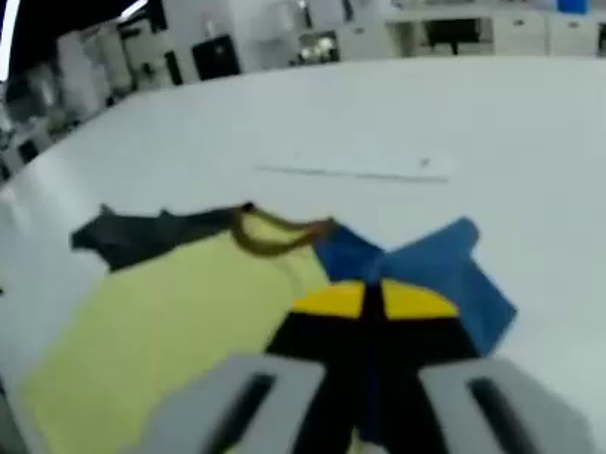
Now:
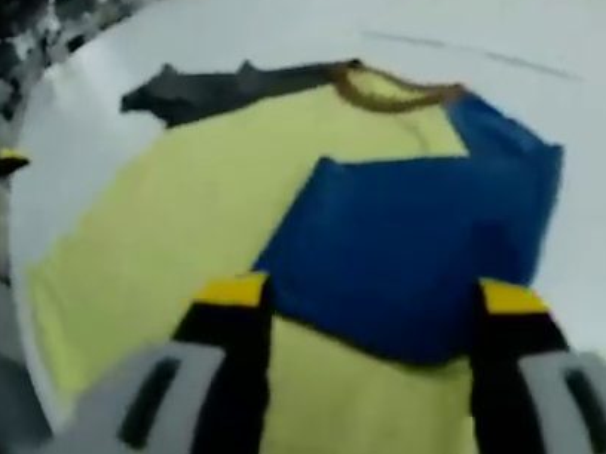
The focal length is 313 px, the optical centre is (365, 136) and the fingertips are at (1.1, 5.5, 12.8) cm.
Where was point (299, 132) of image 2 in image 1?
[204, 278]
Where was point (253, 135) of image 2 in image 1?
[172, 280]
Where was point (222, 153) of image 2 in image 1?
[151, 296]
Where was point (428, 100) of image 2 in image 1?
[303, 240]
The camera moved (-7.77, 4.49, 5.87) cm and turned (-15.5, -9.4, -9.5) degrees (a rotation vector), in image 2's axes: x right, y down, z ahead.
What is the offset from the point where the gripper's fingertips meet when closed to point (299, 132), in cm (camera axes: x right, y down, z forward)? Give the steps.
In image 1: (204, 278)
Lens distortion: too large to triangulate
Depth: about 26.2 cm
Right of the camera = (x - centre x) * depth / focal length = (299 - 365) * 26.2 / 313 = -5.5 cm
Down from the camera = (y - centre y) * depth / focal length = (132 - 136) * 26.2 / 313 = -0.3 cm
Offset = (right, down, depth) - fingertips = (-5.5, -0.3, 26.2) - (1.1, 5.5, 12.8) = (-6.6, -5.8, 13.4) cm
Between the fingers? no
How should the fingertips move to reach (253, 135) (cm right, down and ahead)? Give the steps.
In image 1: (172, 280)
Lens distortion: too large to triangulate
Depth: about 26.7 cm
Right of the camera: about -10.0 cm
Down from the camera: about -0.1 cm
Offset = (right, down, depth) - fingertips = (-10.0, -0.1, 26.7) - (1.1, 5.5, 12.8) = (-11.1, -5.6, 13.9) cm
Between the fingers? no
